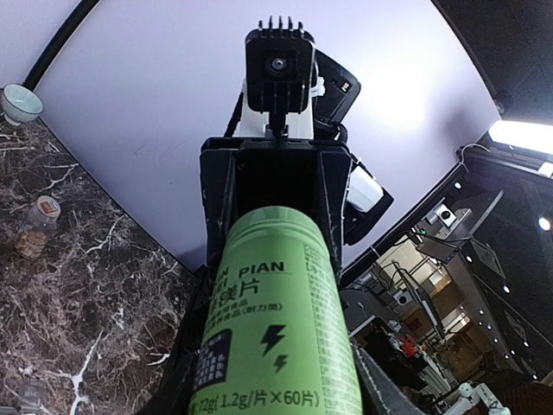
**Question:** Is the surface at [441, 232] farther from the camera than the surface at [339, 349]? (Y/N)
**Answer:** Y

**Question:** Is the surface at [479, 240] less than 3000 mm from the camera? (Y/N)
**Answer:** N

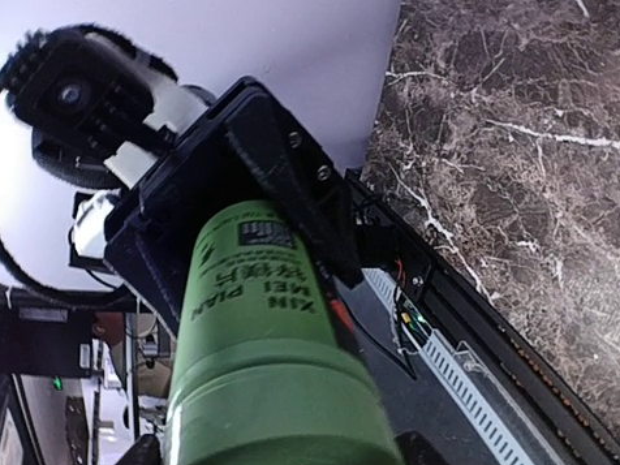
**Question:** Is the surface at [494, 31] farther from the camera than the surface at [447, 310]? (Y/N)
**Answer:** N

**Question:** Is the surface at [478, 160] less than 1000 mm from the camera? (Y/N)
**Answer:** Y

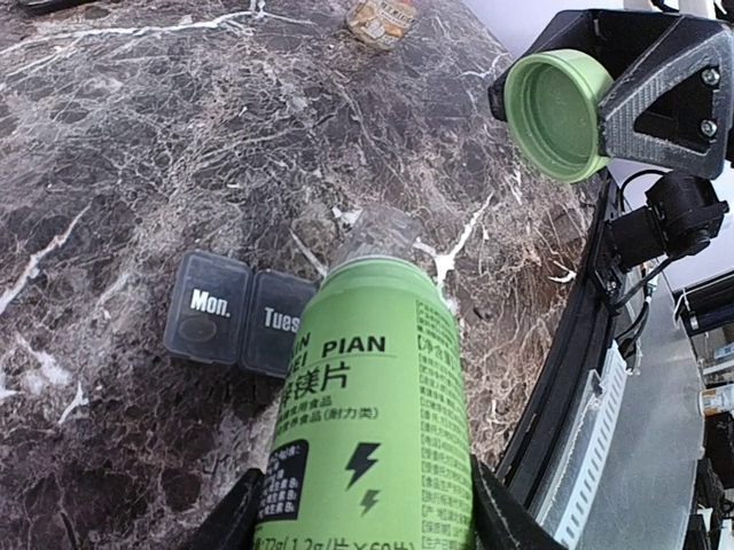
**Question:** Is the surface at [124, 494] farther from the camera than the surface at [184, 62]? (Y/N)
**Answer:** N

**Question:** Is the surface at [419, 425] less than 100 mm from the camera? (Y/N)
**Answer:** Y

